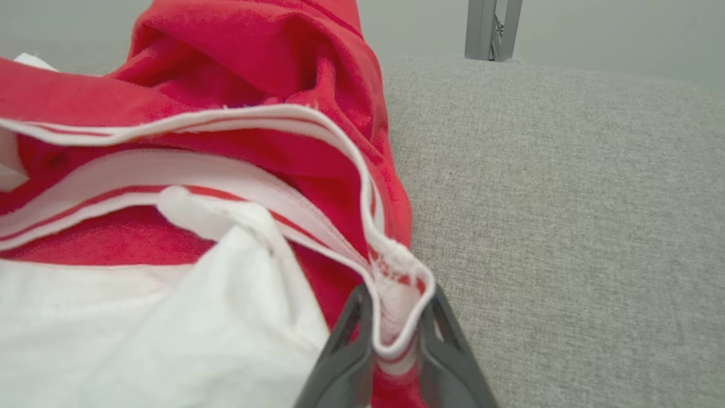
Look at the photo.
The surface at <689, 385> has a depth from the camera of 10 cm.
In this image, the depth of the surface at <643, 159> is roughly 19 cm.
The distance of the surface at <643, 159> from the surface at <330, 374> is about 19 cm.
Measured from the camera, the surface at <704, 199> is 16 cm away.
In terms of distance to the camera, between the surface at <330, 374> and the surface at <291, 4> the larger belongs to the surface at <291, 4>.
